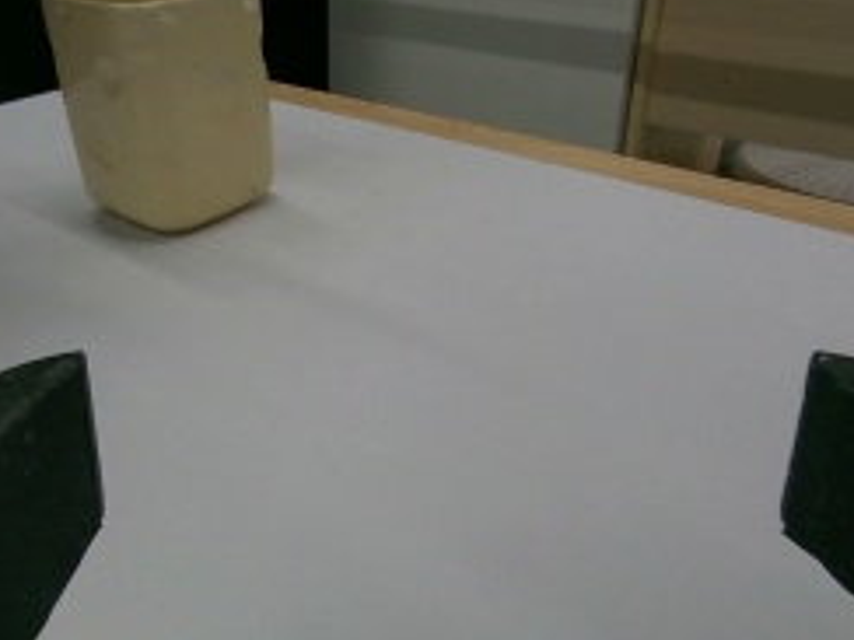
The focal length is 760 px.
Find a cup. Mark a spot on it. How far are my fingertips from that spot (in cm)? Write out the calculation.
Where the fingertips would meet: at (432, 393), depth ≈ 11.2 cm
Cup: at (155, 33), depth ≈ 32.7 cm
Ahead = object depth − fingertip depth = 32.7 − 11.2 = 21.5 cm
Right of the fingertips ≈ -10.2 cm
Down from the fingertips ≈ -14.0 cm
Distance = √(ahead² + right² + down²) = √(21.5² + (-10.2)² + (-14.0)²) = 27.6 cm
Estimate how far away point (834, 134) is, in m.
1.27
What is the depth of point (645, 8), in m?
1.37
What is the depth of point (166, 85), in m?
0.34
